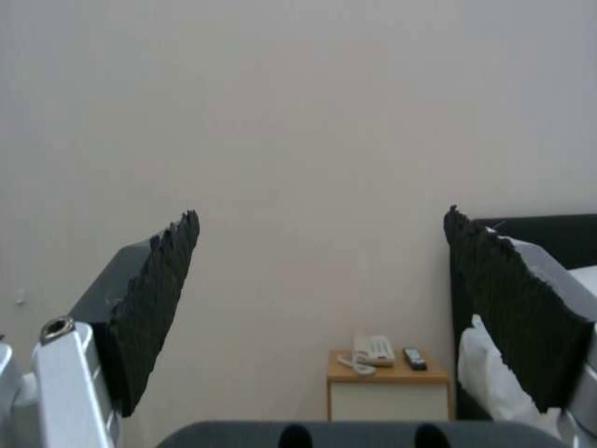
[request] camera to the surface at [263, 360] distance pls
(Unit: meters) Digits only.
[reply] 1.35
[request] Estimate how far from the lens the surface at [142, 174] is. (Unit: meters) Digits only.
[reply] 1.49
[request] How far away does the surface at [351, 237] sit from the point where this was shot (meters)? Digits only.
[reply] 1.33
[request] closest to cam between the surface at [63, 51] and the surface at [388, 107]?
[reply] surface at [388, 107]
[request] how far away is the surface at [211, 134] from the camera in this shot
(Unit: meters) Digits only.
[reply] 1.44
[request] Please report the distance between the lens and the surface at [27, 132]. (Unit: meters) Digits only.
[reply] 1.58
